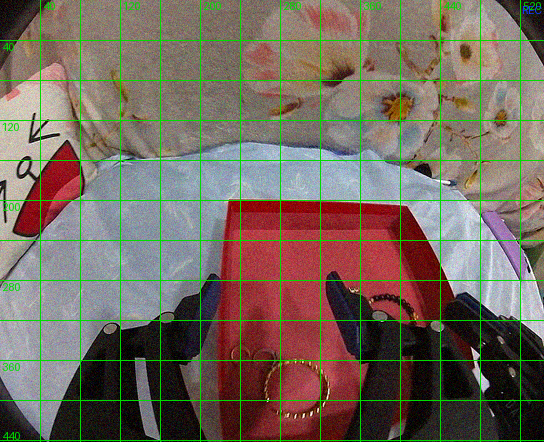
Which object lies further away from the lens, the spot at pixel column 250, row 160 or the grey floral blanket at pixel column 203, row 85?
spot at pixel column 250, row 160

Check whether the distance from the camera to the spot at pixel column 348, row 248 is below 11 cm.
no

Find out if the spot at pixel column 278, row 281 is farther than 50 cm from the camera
no

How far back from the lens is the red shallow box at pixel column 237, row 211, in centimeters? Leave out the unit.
23.5

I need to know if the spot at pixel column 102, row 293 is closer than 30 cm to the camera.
yes

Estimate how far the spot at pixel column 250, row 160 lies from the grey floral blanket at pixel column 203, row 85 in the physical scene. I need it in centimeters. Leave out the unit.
14.9

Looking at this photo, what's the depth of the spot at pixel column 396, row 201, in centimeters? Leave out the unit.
29.7

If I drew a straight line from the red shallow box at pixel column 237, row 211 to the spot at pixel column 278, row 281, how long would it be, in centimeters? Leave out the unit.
8.9

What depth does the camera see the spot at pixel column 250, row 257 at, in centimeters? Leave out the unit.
23.1

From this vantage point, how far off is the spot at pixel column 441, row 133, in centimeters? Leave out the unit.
29.7

